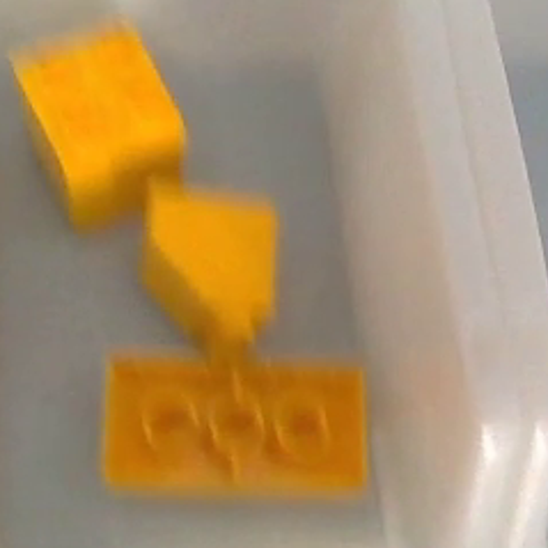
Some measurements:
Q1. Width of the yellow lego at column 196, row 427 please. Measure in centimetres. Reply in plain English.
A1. The width across the yellow lego at column 196, row 427 works out to 3.2 cm.

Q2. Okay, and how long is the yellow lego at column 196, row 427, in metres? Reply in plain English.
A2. The actual length of the yellow lego at column 196, row 427 is close to 0.063 m.

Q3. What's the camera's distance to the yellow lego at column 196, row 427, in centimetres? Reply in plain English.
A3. The camera sees the yellow lego at column 196, row 427 at a depth of 22.0 cm.

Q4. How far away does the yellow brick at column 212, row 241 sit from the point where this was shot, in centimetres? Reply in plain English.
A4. The distance from the camera to the yellow brick at column 212, row 241 is 22.3 cm.

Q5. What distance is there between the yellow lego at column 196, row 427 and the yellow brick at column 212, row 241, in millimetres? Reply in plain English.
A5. Between the yellow lego at column 196, row 427 and the yellow brick at column 212, row 241, the distance is 46 mm.

